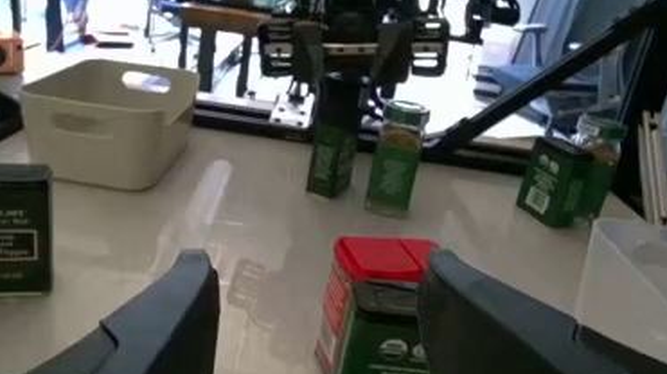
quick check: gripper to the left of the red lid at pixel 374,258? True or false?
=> true
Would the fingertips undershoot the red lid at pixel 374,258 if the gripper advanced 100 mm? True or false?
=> true
